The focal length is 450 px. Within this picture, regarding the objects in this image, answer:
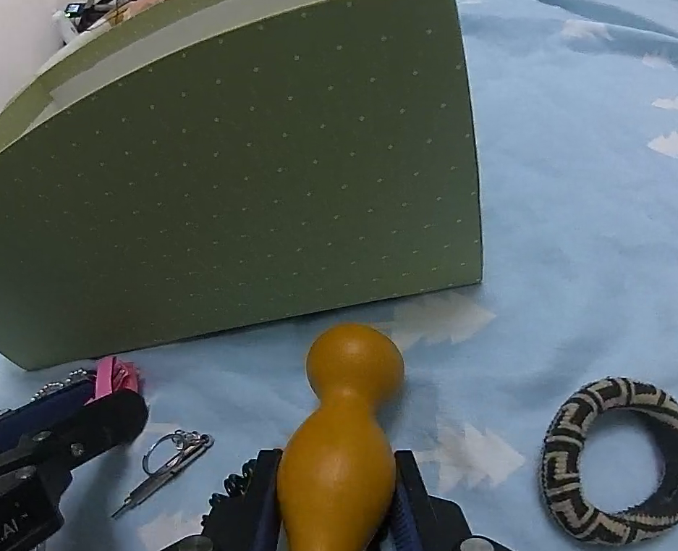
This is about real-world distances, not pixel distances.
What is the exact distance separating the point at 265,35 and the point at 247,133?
0.028 metres

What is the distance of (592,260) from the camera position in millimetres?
147

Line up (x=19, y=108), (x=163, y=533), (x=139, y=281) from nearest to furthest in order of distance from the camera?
(x=163, y=533), (x=139, y=281), (x=19, y=108)

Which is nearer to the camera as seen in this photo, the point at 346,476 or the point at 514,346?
the point at 346,476

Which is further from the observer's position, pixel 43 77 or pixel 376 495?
pixel 43 77

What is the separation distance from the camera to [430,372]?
13.7 cm

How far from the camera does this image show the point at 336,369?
11.8 cm

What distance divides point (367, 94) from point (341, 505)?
96 mm

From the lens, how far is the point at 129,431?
147 millimetres

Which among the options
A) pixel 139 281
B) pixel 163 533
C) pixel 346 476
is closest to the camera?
pixel 346 476

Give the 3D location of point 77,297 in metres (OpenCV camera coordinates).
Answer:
(-0.106, 0.005, 0.159)

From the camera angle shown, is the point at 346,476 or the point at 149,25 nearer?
the point at 346,476

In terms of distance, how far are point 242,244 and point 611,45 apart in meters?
0.306

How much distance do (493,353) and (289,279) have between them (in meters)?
0.073

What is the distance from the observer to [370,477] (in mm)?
92

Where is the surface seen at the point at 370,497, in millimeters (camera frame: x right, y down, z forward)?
(7, 49, 90)

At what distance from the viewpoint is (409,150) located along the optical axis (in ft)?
0.378

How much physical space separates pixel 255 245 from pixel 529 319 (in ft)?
0.306

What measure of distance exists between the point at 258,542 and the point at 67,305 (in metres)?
0.138

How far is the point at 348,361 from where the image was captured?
118 mm

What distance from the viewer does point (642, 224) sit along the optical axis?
0.495 feet

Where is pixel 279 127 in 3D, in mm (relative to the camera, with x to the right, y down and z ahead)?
(-15, -39, 111)

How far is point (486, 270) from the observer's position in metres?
0.159
